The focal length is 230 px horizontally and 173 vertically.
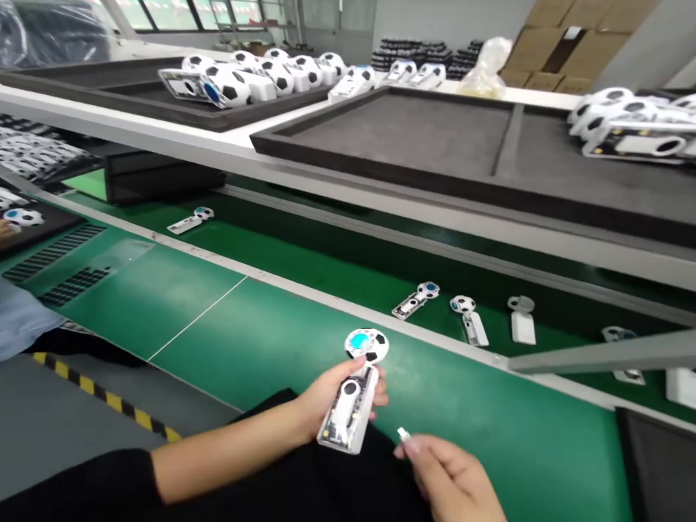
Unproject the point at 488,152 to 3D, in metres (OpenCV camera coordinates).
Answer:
(0.179, -0.183, 0.281)

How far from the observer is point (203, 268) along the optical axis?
76.6 centimetres

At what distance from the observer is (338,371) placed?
0.963ft

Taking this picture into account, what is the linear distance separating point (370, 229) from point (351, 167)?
0.65 metres

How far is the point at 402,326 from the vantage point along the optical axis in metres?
0.62

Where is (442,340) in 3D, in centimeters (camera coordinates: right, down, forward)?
(25.1, 28.1, 59.2)

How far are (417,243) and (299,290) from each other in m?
0.47

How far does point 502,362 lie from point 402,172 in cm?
66.6

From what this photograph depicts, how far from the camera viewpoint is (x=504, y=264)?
0.72 m

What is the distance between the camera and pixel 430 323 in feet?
2.16

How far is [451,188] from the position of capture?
21.8 cm

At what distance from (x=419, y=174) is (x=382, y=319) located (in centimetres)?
52.6

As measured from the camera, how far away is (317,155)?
0.826ft

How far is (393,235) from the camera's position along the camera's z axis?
863mm

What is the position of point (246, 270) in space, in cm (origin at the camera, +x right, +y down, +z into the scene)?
(-33.0, 3.9, 76.7)

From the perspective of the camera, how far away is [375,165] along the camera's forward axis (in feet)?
0.75

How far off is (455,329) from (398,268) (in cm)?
60.2
